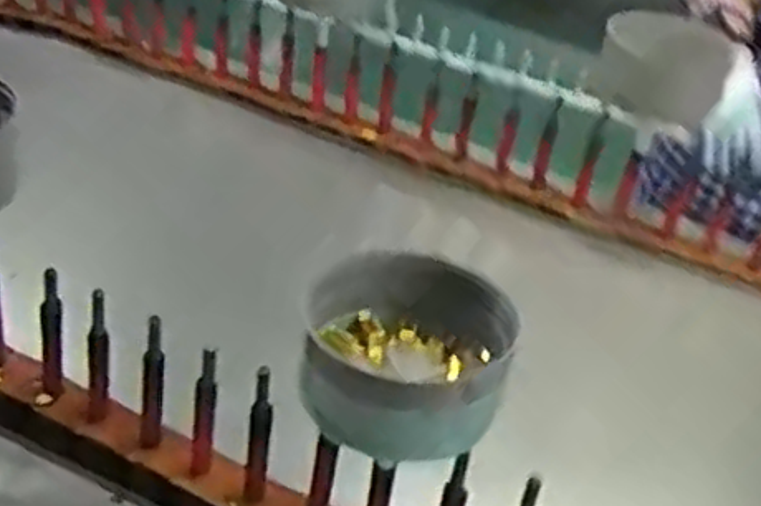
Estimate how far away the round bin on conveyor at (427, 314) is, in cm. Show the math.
Opposite edges: (302, 355), (515, 355)
True size ~ 13.7 cm
Size in pixels = 515 - 302 = 213 px
Focal length ~ 1040 px
Depth = focal length * true size / size in pixels = 1040 * 13.7 / 213 = 66.9 cm
